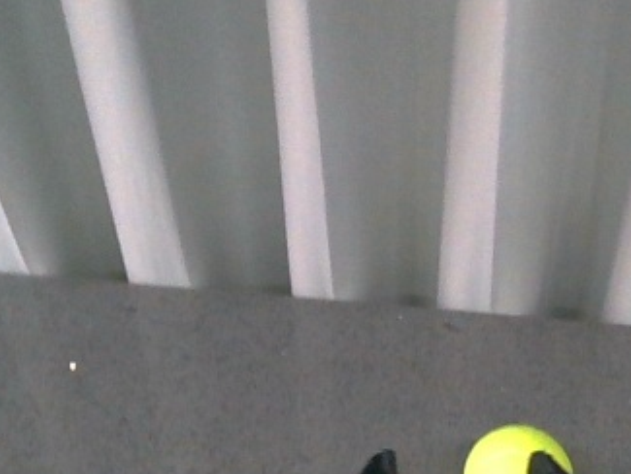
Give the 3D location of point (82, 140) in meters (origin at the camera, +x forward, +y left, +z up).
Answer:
(0.688, 0.197, 0.080)

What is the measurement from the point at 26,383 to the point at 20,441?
0.07 meters

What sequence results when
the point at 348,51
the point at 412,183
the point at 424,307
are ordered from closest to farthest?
the point at 348,51 → the point at 412,183 → the point at 424,307

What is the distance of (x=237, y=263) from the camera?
714mm

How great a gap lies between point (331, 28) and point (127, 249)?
0.928 feet

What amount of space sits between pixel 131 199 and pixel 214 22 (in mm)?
173

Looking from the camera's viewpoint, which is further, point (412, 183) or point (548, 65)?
point (412, 183)

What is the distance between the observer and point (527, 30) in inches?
21.37

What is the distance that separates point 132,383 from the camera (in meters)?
0.61

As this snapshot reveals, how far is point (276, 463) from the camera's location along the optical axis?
525 mm

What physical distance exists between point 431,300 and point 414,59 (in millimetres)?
214

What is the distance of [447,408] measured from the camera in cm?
56.9

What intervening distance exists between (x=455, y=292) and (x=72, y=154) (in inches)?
13.89

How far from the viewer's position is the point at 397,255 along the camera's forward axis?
672 millimetres

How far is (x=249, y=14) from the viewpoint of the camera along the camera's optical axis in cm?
59.0

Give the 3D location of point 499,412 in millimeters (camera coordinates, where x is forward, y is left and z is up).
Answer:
(562, -138, -131)

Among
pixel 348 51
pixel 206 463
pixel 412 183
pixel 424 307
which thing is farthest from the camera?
pixel 424 307

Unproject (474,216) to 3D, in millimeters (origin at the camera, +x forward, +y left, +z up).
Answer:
(620, -128, 16)

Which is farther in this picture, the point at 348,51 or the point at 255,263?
the point at 255,263

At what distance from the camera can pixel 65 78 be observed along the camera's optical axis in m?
0.66

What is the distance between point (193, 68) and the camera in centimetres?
62.1

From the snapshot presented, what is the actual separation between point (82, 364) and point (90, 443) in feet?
0.33

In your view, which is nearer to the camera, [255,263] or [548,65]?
[548,65]
